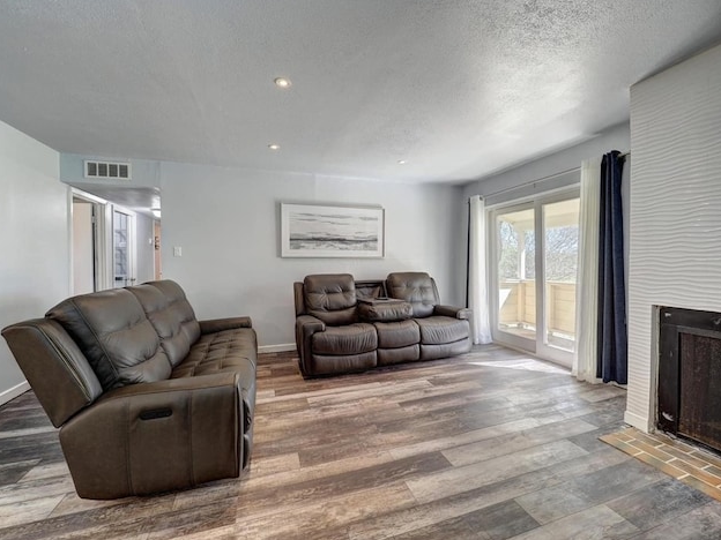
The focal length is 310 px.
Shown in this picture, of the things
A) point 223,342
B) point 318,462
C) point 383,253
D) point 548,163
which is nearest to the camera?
point 318,462

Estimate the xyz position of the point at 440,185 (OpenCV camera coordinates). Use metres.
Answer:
(1.24, -1.32, 4.76)

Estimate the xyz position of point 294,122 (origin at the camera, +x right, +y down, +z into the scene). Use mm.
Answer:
(-568, -1255, 2597)

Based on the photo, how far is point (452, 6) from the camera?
141cm

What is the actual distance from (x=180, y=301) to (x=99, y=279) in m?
2.20

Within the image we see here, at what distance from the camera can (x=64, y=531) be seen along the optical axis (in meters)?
1.30

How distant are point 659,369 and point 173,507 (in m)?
2.92

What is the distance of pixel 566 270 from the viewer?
3.34m

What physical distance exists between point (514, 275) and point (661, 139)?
229 centimetres

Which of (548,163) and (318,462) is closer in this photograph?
(318,462)

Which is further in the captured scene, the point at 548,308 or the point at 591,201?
the point at 548,308

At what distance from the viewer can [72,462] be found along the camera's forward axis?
138cm

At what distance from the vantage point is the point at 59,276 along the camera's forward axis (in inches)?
126

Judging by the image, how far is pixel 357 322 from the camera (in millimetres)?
3682

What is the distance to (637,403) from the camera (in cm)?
211

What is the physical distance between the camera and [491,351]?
13.0 ft

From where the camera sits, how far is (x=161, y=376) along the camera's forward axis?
5.69ft

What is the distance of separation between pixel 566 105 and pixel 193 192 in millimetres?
3868

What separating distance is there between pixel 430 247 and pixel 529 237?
1380 millimetres

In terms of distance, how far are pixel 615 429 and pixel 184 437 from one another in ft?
8.67

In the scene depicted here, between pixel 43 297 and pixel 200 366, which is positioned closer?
pixel 200 366

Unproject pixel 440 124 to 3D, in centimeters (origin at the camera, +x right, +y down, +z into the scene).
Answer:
(69, -127, 265)

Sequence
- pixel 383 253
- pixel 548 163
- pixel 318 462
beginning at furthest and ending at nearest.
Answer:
1. pixel 383 253
2. pixel 548 163
3. pixel 318 462
